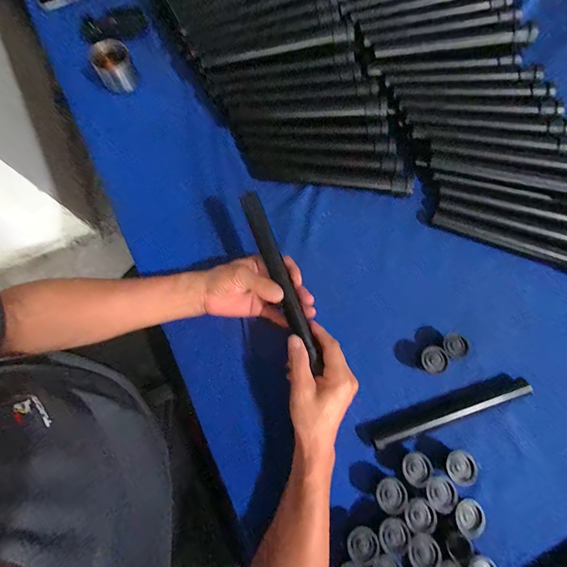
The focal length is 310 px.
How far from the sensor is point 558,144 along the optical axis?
468 millimetres

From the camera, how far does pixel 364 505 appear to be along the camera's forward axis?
0.371m

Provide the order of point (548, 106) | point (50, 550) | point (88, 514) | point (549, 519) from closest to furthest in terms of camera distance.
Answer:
point (50, 550), point (88, 514), point (549, 519), point (548, 106)

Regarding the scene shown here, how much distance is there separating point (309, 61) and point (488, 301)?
1.548 feet

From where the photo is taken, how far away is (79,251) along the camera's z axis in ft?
3.851

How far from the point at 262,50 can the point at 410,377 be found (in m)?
0.550

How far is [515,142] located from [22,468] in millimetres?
700

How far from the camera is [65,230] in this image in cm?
111.3

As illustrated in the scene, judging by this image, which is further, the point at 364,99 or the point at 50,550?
the point at 364,99

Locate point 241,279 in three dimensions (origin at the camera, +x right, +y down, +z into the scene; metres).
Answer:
(-0.052, -0.005, 0.387)

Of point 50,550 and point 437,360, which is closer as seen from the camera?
point 50,550

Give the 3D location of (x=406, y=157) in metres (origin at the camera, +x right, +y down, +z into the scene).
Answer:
(0.196, -0.201, 0.495)

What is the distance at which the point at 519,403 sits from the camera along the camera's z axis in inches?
17.01

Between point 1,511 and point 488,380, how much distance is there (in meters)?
0.512

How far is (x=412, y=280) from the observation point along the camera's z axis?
18.93 inches

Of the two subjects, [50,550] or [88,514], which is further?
[88,514]

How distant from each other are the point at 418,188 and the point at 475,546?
0.471 metres

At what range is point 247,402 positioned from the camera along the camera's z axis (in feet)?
1.436

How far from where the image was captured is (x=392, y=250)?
19.26 inches

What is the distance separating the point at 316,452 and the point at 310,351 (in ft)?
0.361

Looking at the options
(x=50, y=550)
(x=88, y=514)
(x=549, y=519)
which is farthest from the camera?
(x=549, y=519)

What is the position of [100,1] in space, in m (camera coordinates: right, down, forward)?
(-0.360, -0.554, 0.610)

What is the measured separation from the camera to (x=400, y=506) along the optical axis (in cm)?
36.2
